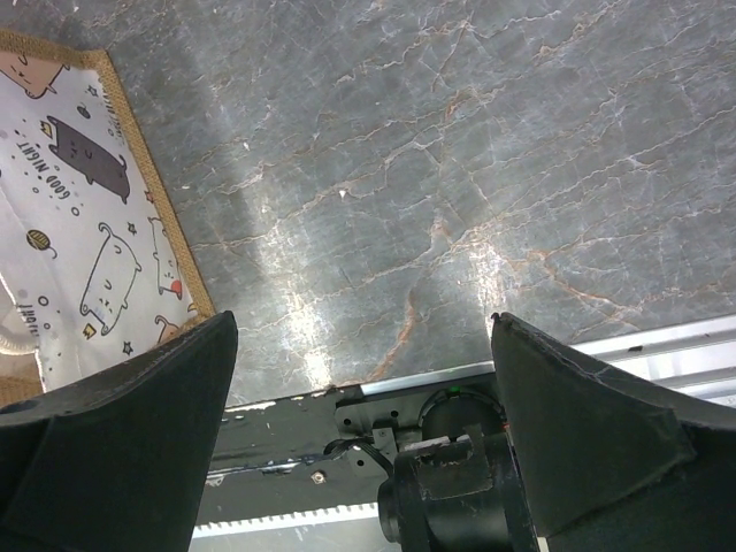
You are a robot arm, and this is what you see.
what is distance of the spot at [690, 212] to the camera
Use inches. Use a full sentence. The photo places the spot at [690, 212] at a depth of 11.9 inches.
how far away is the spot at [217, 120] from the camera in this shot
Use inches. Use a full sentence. The estimated depth of the spot at [217, 120] from the camera is 12.9 inches.
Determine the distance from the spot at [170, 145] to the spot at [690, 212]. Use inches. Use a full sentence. A straight line from the spot at [170, 145] to the spot at [690, 212] would be 14.7 inches long.
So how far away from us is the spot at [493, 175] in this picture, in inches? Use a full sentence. The depth of the spot at [493, 175] is 12.3 inches.
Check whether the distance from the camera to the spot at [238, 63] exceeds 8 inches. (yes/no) Yes.
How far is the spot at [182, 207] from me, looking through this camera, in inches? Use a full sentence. The camera is separated from the spot at [182, 207] by 13.8 inches.
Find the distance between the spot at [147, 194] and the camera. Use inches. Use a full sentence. In camera coordinates, the spot at [147, 194] has a depth of 13.5 inches.
